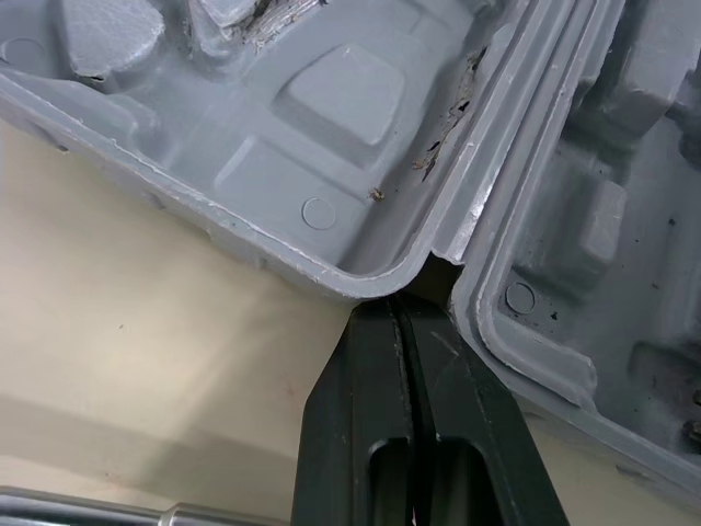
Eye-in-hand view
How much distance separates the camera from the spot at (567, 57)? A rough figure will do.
About 10 centimetres.
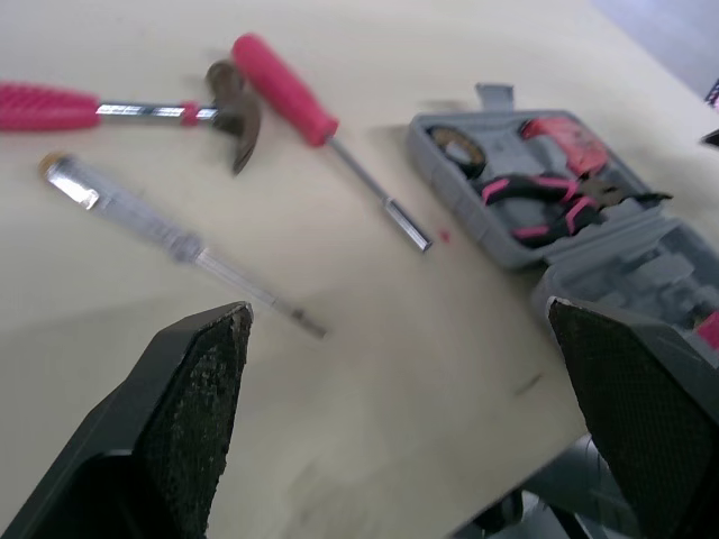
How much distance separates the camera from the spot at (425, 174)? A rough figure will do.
About 26 centimetres.
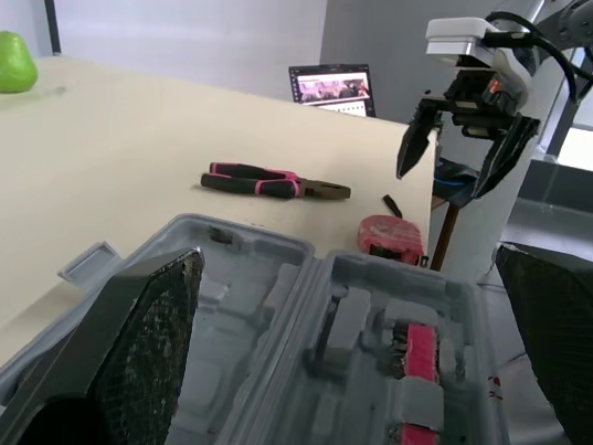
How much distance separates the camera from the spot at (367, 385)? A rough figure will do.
About 24 centimetres.
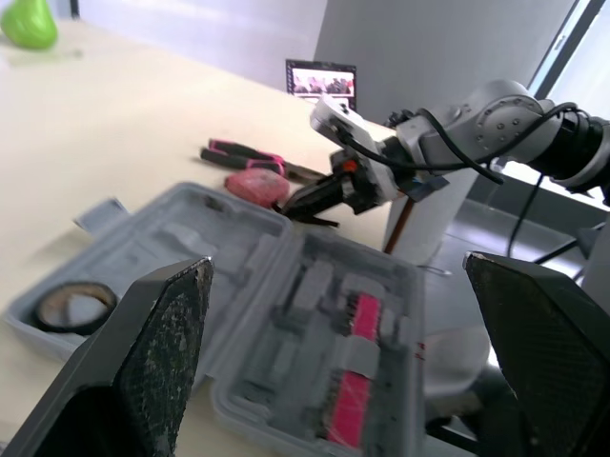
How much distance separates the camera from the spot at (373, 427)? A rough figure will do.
About 21 centimetres.
